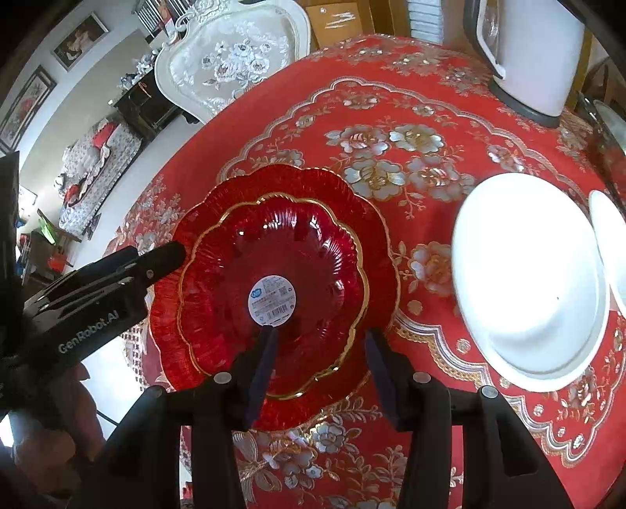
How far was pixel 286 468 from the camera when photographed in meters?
0.147

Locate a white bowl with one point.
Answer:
(528, 274)

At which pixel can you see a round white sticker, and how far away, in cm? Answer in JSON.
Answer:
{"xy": [273, 300], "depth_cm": 19.4}

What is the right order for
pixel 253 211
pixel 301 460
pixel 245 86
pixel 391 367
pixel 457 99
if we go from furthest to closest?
1. pixel 245 86
2. pixel 457 99
3. pixel 253 211
4. pixel 301 460
5. pixel 391 367

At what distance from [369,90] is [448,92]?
118 mm

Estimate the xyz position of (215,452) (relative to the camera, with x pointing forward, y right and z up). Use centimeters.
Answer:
(4.2, -2.5, -4.5)

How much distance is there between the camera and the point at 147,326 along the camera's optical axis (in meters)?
0.230

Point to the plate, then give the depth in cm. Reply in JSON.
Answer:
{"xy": [364, 204], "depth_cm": 15.6}

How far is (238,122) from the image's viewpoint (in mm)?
320

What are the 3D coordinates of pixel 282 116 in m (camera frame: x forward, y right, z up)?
(0.294, -0.053, 0.220)

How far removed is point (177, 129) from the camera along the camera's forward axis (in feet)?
6.672

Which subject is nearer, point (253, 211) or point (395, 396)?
point (395, 396)

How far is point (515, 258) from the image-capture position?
15.0 centimetres

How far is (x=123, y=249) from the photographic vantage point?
0.155 metres

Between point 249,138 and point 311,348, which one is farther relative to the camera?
point 249,138

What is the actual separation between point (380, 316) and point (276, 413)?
0.289 feet

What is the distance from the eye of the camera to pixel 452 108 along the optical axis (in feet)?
0.747

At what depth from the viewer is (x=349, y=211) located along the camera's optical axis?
0.166m

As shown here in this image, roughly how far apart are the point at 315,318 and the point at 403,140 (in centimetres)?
20.6

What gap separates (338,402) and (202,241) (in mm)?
178
